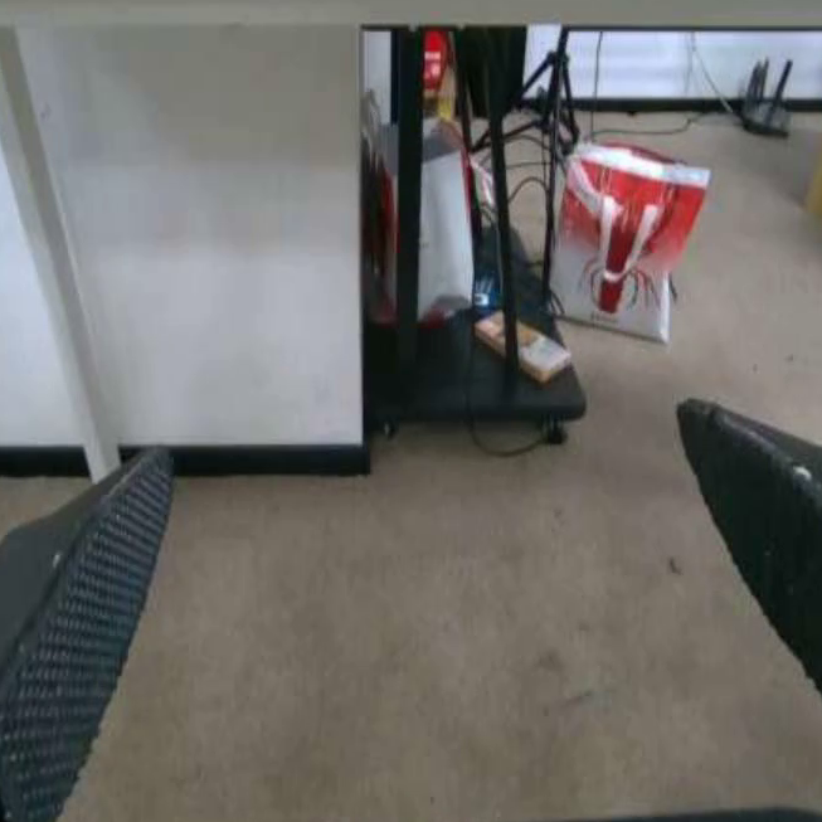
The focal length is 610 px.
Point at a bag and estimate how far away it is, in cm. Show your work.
Pixel: (632, 203)
Edges: (560, 222), (680, 253)
Size in the image = sqrt((680 - 560)^2 + (253 - 222)^2) = 124 px
Actual size: about 25.2 cm
Depth = focal length * actual size / size in the image = 610 * 25.2 / 124 = 124.0 cm
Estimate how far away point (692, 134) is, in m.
2.543
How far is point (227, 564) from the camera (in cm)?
93.8
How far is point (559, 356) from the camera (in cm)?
116.0
